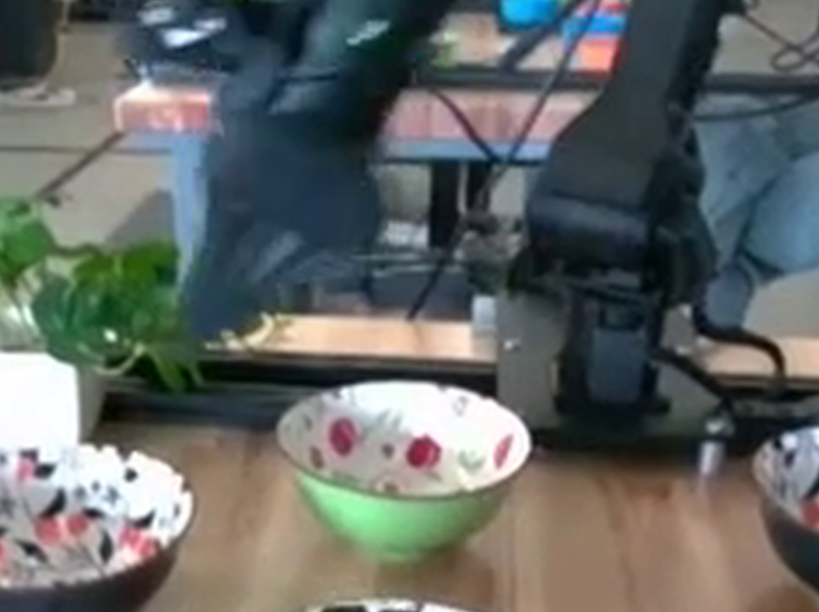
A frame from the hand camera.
The cherry-pattern bowl seen at (x=404, y=449) lies at roughly 0.59 m from the camera.
A grasp on the cherry-pattern bowl seen at (x=404, y=449) requires a jaw opening of about 0.11 m.
